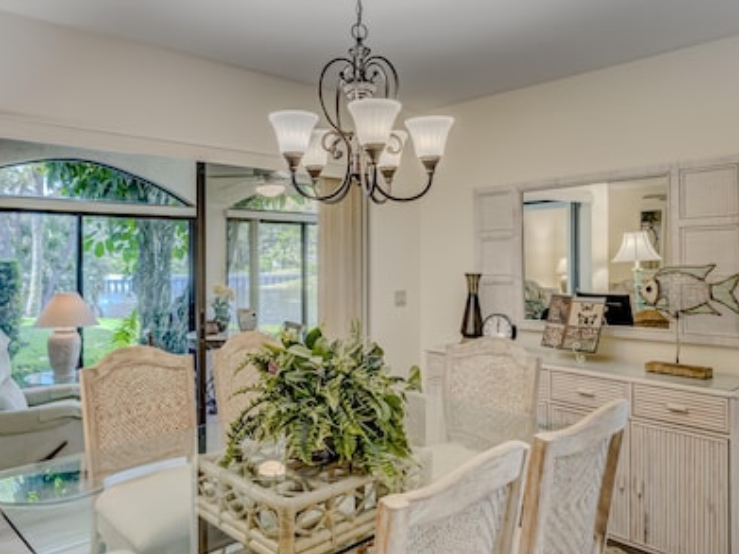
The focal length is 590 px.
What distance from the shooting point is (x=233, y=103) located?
11.2ft

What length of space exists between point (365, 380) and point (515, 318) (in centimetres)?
229

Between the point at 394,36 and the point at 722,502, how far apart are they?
263cm

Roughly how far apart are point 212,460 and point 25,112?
1856mm

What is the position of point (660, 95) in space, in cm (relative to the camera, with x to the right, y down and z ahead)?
(160, -101, 333)

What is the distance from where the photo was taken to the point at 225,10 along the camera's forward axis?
2585 millimetres

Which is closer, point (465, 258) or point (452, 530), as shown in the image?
point (452, 530)

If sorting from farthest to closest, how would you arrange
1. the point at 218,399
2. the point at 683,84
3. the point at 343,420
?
the point at 683,84 > the point at 218,399 > the point at 343,420

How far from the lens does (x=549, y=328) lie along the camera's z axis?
12.0ft

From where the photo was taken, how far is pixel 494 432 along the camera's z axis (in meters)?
2.50

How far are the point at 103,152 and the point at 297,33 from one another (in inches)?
49.5

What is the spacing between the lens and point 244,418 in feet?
6.56

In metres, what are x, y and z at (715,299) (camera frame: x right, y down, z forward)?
(1.72, 0.10, 3.10)

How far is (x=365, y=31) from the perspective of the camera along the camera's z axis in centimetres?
280

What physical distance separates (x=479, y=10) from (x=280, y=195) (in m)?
1.84

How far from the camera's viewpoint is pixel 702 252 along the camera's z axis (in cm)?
323

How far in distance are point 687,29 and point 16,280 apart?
4449 mm

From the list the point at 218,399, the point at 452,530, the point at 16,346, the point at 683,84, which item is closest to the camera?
the point at 452,530

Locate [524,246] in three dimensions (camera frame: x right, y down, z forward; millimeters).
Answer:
(1008, -208, 3962)

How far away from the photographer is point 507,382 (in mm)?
2749

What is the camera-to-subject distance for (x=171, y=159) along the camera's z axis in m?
3.29

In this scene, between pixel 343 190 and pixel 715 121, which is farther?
pixel 715 121

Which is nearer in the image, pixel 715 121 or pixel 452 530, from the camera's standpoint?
pixel 452 530
